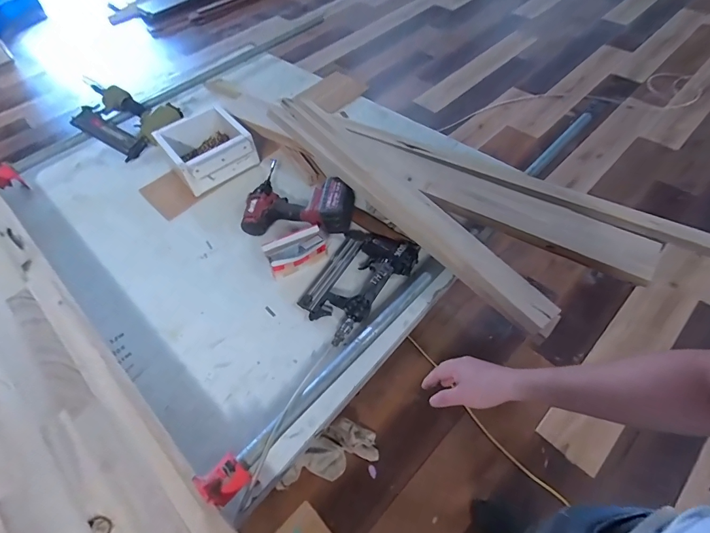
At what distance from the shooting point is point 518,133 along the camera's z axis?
6.973ft

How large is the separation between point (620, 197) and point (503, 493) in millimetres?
1541

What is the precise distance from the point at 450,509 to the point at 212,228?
3.640 ft

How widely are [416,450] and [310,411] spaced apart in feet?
2.579

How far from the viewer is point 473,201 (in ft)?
2.606

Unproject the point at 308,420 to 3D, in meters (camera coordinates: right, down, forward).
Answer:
(-0.081, 0.263, 0.658)

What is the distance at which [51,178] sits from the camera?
40.73 inches

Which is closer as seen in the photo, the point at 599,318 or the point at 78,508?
the point at 78,508

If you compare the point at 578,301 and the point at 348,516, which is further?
the point at 578,301

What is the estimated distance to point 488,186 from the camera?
0.831 metres

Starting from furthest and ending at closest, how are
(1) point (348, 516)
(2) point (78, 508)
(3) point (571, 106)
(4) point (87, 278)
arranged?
(3) point (571, 106), (1) point (348, 516), (4) point (87, 278), (2) point (78, 508)

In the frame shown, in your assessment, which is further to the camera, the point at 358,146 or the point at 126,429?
the point at 358,146

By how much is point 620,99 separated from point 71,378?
267.3cm

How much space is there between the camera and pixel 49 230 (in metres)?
0.907

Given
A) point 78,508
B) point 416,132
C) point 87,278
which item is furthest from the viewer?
point 416,132

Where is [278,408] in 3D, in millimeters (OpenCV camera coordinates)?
(-135, 247, 667)

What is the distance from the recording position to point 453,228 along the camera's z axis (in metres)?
0.761

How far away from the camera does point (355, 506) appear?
1.217 m

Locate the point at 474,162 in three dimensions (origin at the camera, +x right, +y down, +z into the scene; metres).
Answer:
(0.289, -0.252, 0.906)

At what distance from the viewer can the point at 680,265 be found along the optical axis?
4.838 ft

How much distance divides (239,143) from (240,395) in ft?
1.935

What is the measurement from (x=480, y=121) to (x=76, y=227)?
2.131m

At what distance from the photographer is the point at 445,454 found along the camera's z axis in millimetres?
1281
